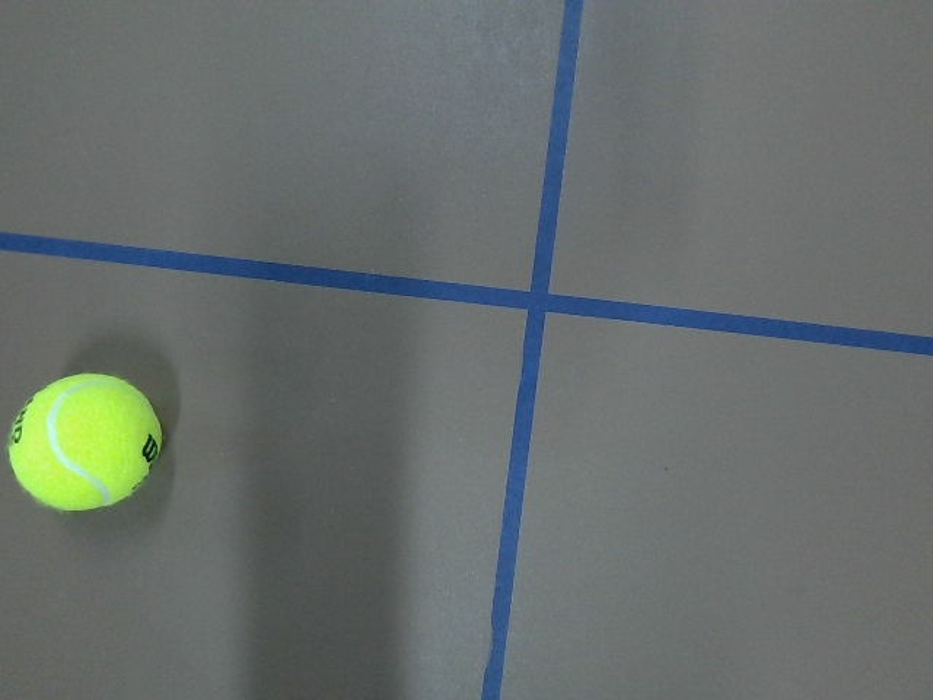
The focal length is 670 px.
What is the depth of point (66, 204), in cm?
37.8
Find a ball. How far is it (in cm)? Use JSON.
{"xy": [83, 441], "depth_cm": 31.6}
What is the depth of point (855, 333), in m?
0.372
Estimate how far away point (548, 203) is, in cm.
37.4
